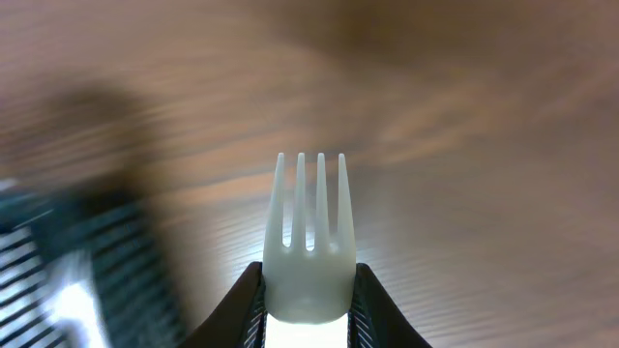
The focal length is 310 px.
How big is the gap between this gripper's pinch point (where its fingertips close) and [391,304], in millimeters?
31

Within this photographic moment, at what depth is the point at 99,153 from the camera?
241mm

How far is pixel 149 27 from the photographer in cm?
22.2

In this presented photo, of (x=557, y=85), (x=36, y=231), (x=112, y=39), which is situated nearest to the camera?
(x=557, y=85)

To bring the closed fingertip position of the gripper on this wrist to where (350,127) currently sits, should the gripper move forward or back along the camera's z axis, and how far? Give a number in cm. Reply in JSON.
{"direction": "forward", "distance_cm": 12.4}

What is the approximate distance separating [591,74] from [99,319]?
408 mm

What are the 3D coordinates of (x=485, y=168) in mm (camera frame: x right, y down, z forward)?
(122, -3, 214)

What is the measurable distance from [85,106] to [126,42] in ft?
0.194

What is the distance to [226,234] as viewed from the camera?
0.791ft

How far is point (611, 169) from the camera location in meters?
0.205

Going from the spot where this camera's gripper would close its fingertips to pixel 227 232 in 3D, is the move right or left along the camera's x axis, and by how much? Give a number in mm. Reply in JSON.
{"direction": "left", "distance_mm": 60}

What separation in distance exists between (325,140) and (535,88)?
0.141 meters

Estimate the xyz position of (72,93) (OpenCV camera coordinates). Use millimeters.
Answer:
(-178, -60, 236)

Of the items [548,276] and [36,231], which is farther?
[36,231]

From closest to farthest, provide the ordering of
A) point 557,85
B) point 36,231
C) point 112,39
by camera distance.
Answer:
point 557,85 < point 112,39 < point 36,231

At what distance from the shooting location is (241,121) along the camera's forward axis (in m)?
0.226

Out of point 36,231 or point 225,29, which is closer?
point 225,29

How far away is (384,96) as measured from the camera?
0.699ft

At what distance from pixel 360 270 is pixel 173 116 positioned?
194 millimetres

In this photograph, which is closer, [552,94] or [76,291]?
[552,94]

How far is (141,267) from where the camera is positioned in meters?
0.252

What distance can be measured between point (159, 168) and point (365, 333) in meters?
0.207

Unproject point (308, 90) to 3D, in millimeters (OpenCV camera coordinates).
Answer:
(1, -57, 218)

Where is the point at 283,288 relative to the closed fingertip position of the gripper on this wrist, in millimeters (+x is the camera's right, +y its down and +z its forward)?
(-7, 1, 1)

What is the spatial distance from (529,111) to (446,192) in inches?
2.94

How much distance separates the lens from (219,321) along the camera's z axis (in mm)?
65

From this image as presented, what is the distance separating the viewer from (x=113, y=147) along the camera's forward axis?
239 millimetres
